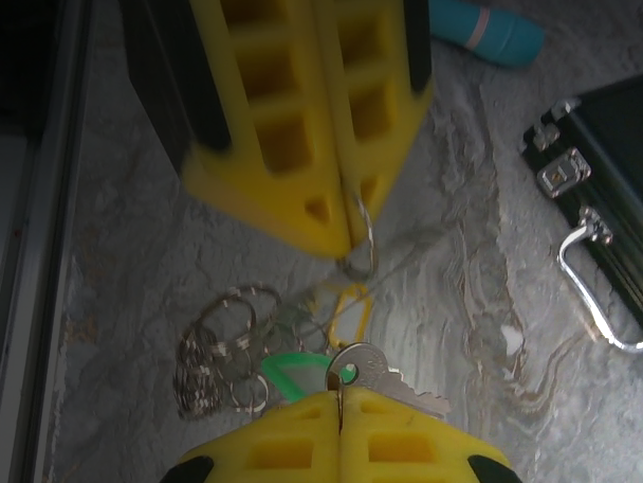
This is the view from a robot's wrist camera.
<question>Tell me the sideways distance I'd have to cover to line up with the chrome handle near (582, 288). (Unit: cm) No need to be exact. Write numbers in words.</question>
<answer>Right twenty centimetres.</answer>
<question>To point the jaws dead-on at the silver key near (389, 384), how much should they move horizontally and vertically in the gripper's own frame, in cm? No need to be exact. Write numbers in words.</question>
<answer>Right one centimetre, up zero centimetres.</answer>
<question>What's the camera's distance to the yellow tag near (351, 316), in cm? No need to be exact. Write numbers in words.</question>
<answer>Twenty-seven centimetres.</answer>
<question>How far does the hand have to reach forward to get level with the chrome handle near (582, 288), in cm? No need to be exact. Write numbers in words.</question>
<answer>Twenty-two centimetres.</answer>
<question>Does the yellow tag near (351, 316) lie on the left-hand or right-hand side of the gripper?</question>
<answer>Right.</answer>
